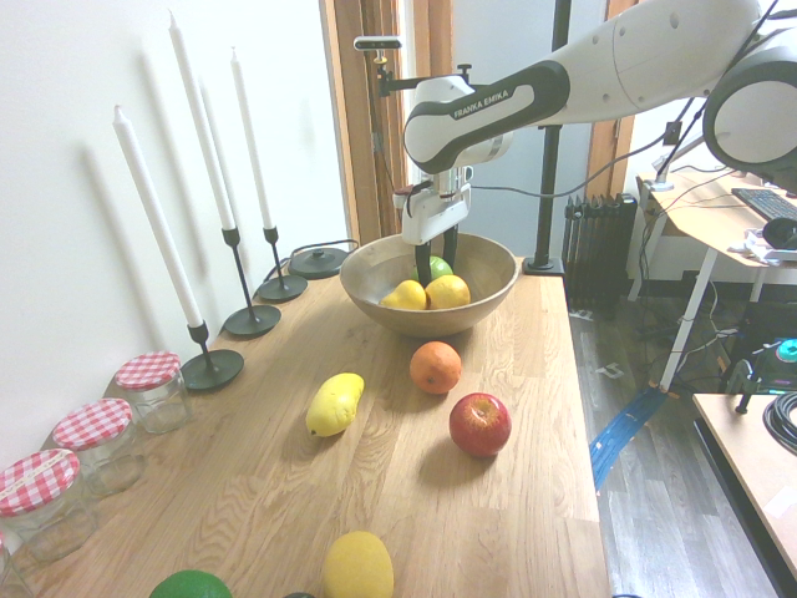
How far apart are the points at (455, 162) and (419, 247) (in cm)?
20.0
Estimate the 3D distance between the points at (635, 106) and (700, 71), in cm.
7.1
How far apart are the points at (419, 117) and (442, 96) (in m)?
0.112
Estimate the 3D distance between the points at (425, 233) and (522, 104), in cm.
28.7
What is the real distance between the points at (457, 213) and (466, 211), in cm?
3.8
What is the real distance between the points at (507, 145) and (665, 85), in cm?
25.9
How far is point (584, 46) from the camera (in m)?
0.547
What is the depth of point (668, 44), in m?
0.488
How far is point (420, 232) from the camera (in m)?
0.807
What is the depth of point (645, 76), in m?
0.516
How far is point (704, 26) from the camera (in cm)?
46.6
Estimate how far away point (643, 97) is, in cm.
53.8
